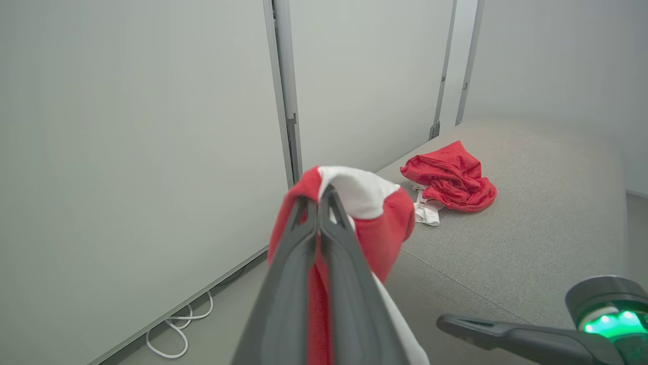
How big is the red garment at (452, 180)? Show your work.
Real span: about 15.5 cm
Endpoints: (428, 153), (479, 210)
Span in pixels = sqrt((479 - 428)^2 + (210 - 153)^2) = 76 px
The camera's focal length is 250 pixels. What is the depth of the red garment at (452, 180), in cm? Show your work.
Distance = focal length * real span / span in pixels = 250 * 15.5 / 76 = 51.0 cm
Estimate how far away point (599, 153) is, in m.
0.71
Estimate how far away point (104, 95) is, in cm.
44.3
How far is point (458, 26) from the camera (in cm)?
125.3
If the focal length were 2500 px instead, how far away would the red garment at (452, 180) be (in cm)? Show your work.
Distance = focal length * real span / span in pixels = 2500 * 15.5 / 76 = 509.9 cm
